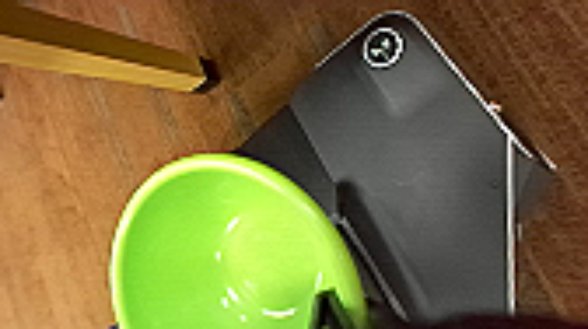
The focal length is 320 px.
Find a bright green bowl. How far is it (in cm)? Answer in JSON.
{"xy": [229, 250], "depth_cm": 16.8}
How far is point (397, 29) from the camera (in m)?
0.428
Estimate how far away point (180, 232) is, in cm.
15.6
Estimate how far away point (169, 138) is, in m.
1.094
